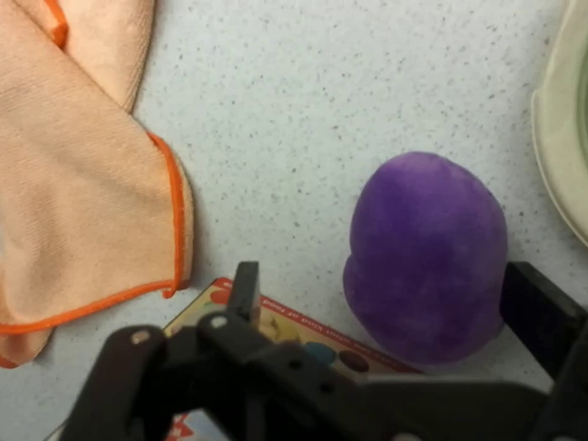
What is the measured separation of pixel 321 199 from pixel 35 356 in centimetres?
23.7

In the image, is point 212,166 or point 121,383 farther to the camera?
point 212,166

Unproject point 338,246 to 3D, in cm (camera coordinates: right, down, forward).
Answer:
(2.3, 1.3, 23.0)

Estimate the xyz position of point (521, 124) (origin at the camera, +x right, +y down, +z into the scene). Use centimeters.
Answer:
(9.7, -4.1, 19.3)

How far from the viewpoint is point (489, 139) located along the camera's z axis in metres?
0.198

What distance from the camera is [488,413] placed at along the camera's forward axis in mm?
87

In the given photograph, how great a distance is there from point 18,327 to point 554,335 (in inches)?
10.49

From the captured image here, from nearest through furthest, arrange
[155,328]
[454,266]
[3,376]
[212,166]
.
[155,328], [454,266], [212,166], [3,376]

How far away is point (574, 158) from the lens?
0.524 feet

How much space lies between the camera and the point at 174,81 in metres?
0.231

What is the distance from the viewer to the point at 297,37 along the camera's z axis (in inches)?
8.22

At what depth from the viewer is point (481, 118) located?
19.7 cm

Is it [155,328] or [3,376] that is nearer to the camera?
[155,328]

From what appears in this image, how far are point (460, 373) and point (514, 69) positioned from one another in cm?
14.8

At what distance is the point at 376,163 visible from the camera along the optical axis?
0.214 meters

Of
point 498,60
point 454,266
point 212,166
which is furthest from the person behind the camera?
point 212,166

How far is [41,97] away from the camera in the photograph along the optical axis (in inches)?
9.01

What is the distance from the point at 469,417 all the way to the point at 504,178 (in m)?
0.141

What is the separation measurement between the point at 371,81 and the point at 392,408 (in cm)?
15.9

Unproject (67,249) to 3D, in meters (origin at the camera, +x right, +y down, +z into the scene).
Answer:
(-0.131, 0.017, 0.259)

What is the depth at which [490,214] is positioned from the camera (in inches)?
6.68

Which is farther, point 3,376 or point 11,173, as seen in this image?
point 3,376

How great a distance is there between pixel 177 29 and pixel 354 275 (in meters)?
0.148
